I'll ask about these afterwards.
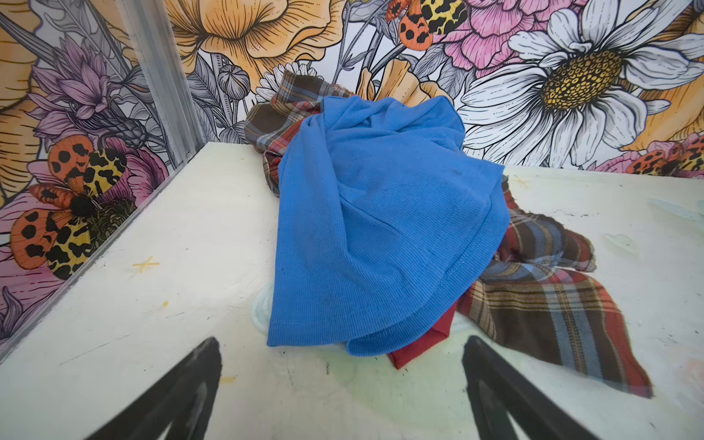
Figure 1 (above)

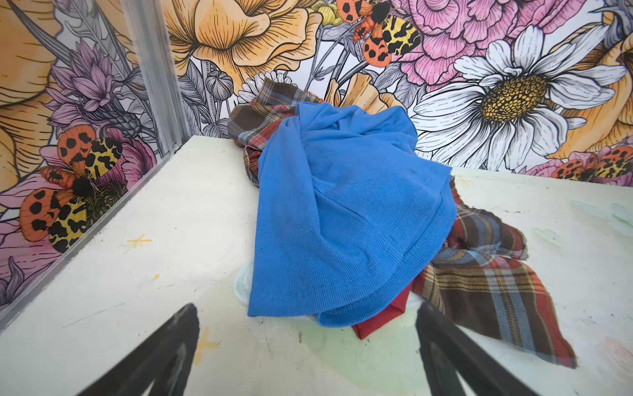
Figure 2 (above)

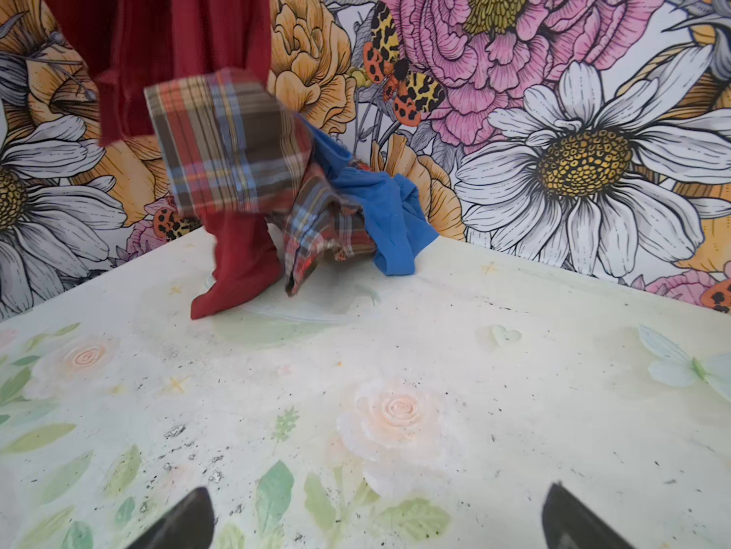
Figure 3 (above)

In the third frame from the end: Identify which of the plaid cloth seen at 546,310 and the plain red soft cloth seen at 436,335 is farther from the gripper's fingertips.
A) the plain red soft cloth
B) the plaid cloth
B
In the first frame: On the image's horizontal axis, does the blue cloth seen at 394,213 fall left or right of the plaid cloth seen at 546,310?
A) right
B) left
B
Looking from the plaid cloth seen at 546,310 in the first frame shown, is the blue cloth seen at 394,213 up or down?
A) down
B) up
B
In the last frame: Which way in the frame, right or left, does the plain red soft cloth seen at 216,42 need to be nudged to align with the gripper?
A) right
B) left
A
